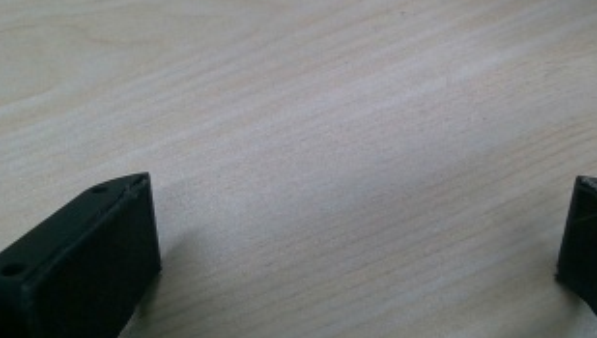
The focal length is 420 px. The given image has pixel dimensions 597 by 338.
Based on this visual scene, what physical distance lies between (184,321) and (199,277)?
10mm

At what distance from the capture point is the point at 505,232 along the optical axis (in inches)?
3.92

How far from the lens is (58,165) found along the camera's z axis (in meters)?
0.116

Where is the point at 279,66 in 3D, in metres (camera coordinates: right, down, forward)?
(-0.006, -0.030, 0.126)

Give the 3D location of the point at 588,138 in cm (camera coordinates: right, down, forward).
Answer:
(7.9, -0.8, 10.9)

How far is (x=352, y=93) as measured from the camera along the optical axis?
4.72 inches

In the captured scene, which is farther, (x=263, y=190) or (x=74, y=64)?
(x=74, y=64)

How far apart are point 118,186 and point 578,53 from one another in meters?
0.131

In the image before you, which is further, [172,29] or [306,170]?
[172,29]

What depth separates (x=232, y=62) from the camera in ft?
0.418

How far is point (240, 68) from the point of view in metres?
0.126

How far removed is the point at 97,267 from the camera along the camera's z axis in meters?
0.069

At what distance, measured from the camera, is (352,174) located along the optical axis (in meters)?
0.109

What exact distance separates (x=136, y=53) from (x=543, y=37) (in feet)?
0.412

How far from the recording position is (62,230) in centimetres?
6.6

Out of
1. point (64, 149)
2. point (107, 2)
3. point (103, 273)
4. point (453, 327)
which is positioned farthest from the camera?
point (107, 2)

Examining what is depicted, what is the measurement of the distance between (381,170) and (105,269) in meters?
0.068

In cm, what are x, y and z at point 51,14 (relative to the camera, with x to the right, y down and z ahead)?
(-8.0, -5.0, 14.0)

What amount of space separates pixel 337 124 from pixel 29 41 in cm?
10.1

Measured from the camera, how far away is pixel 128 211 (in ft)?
0.253

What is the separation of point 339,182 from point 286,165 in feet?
0.048

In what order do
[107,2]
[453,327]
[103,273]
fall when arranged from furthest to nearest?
[107,2] > [453,327] > [103,273]

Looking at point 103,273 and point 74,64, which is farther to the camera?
point 74,64
